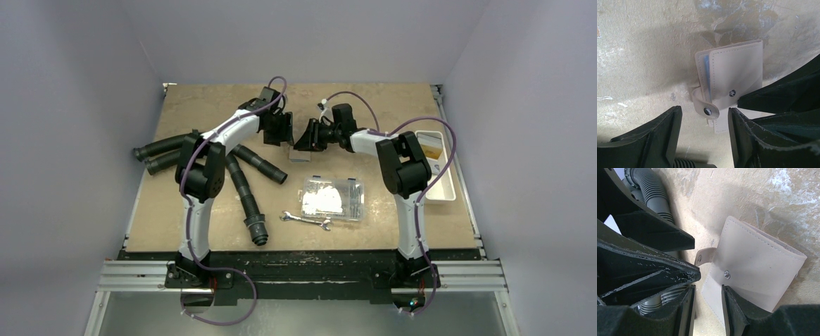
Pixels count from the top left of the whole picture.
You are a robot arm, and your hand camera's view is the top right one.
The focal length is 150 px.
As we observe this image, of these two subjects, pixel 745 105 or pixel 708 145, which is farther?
pixel 708 145

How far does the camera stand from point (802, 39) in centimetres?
20.6

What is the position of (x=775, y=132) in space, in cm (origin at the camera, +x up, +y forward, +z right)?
(-4.4, 13.3, 6.1)

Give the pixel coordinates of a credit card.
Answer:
[707, 71]

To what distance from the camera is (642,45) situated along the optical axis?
5.81 inches

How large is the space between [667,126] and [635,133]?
0.83 inches

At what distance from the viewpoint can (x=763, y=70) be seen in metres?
0.205

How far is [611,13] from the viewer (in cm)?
13.1

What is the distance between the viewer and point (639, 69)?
15.5 cm

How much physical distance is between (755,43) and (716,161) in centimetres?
18.9

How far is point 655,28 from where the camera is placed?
14.6 cm

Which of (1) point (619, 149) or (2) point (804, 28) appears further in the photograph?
(2) point (804, 28)

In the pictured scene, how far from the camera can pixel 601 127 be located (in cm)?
16.4

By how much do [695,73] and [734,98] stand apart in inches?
2.11

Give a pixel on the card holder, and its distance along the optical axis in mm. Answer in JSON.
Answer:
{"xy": [734, 75], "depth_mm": 162}

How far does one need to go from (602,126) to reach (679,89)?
9.2cm

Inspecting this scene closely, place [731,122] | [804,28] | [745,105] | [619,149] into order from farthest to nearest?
1. [804,28]
2. [745,105]
3. [731,122]
4. [619,149]

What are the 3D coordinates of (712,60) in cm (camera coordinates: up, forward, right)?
(2.3, 14.3, 0.4)

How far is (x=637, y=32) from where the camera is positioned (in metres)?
0.142
